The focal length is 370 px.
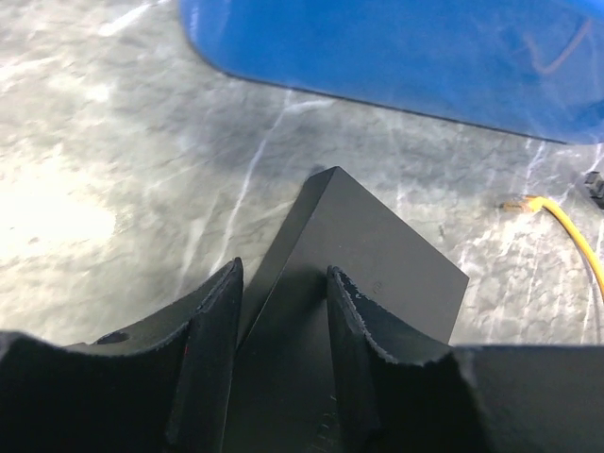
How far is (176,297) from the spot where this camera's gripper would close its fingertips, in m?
0.046

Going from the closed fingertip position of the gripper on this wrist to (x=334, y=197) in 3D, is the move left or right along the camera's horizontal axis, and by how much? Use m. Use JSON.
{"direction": "right", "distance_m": 0.021}

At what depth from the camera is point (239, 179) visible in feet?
0.553

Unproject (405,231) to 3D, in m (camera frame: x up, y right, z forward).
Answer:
(-0.001, 0.051, 0.181)

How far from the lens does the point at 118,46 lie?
151mm

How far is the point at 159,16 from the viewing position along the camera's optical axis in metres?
0.160

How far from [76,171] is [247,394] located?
105 millimetres

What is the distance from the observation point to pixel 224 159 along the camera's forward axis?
0.547 ft

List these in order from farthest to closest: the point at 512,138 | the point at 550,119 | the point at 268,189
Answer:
the point at 512,138
the point at 550,119
the point at 268,189

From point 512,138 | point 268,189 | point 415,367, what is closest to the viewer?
point 415,367

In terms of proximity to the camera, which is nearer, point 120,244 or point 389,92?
point 120,244

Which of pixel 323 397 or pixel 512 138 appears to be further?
pixel 512 138

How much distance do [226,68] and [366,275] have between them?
11.1cm

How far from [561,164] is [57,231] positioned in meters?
0.347

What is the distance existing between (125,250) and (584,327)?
0.333 meters

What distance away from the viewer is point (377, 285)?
16.9cm

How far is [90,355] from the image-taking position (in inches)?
1.63

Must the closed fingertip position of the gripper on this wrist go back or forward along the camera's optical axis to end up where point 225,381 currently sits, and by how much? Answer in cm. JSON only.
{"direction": "back", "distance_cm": 3.7}

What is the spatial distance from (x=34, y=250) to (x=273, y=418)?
10.6 cm

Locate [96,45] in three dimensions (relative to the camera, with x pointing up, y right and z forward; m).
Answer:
(0.074, -0.082, 0.147)

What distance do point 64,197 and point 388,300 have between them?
0.140 metres

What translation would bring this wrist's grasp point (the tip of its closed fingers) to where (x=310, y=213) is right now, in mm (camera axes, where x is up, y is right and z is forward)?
(24, 10, 9)

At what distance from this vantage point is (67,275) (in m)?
0.134

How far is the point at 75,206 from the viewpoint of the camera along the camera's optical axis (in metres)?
0.138

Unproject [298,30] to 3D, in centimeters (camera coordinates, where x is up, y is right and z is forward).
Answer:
(6.7, -0.1, 12.4)

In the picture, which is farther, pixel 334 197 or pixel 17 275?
pixel 334 197

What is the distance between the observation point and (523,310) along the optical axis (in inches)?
10.01
